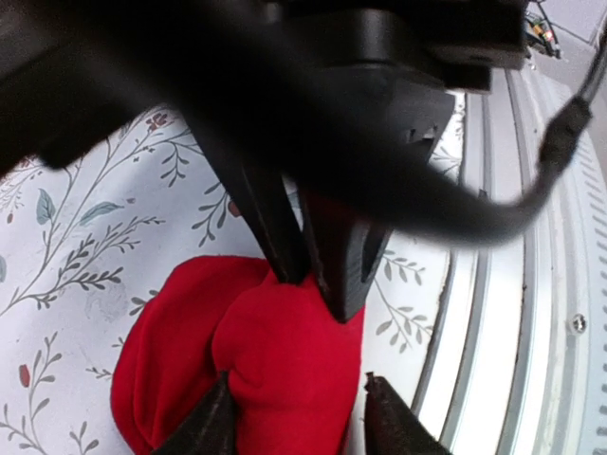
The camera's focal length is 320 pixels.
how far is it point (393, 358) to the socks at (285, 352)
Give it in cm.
5.7
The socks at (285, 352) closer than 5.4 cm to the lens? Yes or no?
no
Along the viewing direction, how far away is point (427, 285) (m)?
0.131
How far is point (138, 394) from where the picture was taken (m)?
0.089
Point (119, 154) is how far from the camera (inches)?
6.7
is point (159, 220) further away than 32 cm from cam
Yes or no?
no
